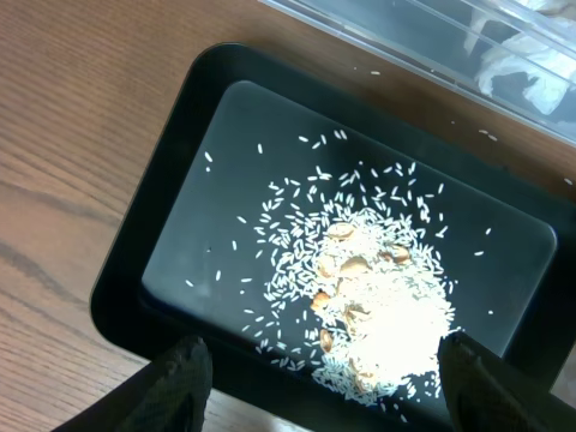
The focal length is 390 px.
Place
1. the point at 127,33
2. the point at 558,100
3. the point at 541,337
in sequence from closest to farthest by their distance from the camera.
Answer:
the point at 558,100 → the point at 541,337 → the point at 127,33

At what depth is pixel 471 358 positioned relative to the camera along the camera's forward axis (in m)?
0.077

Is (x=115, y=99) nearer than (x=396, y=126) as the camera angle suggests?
No

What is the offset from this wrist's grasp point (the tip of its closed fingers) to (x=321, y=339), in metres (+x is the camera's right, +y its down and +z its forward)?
(0.015, 0.049, 0.168)

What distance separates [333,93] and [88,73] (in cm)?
16.3

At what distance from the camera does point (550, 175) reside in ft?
0.822

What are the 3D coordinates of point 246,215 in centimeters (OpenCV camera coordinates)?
(-2.7, 0.0, 26.1)

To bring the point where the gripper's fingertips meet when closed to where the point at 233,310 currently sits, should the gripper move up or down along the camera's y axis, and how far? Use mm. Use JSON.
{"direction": "down", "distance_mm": 29}

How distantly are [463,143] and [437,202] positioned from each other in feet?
0.143

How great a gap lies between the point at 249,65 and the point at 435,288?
18.6cm

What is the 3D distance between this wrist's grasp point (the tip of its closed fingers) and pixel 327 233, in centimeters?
16.5

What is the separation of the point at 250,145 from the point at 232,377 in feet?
0.483

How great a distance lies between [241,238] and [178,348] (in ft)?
0.584

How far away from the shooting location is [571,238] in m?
0.237

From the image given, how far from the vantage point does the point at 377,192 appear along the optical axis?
0.255 m

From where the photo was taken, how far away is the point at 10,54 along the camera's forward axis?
0.268 meters

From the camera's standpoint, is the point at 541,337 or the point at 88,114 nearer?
the point at 541,337

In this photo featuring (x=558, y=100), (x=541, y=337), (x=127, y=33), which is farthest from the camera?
(x=127, y=33)

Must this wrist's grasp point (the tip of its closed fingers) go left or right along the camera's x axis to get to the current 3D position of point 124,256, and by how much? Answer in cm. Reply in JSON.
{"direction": "left", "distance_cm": 10.5}

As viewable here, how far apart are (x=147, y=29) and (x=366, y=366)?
267 millimetres

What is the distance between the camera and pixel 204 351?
9.8 cm

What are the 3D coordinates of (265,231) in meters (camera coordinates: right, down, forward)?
(-0.014, 0.010, 0.261)

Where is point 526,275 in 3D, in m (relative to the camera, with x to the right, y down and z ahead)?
(0.163, 0.041, 0.253)

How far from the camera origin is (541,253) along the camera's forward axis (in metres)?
0.251

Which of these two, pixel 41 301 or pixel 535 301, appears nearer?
pixel 535 301

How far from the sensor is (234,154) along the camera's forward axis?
259mm

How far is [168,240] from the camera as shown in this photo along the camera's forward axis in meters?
0.266
